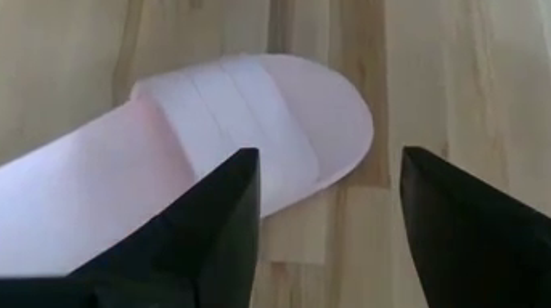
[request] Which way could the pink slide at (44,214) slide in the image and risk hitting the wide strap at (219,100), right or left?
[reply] Right
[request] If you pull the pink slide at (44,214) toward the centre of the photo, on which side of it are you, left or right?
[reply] Right
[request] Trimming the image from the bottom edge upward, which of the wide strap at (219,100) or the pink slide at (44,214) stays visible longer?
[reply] The wide strap
